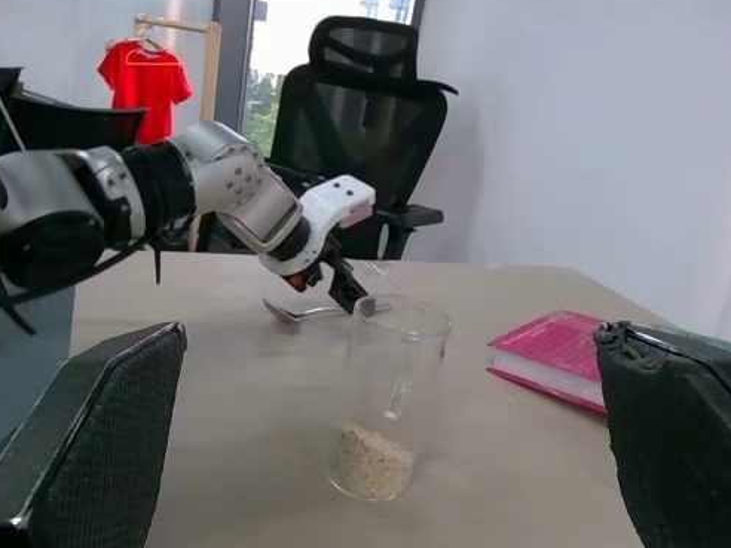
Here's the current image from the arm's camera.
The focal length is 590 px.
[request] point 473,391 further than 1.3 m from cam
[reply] Nope
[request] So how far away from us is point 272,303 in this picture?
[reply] The depth is 61.4 cm.
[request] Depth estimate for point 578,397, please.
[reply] Close to 53.2 cm.
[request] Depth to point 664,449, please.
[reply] That's 8.1 cm.
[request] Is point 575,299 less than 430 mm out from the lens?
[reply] Nope
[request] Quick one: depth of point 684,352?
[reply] Point 684,352 sits about 8.1 cm away.
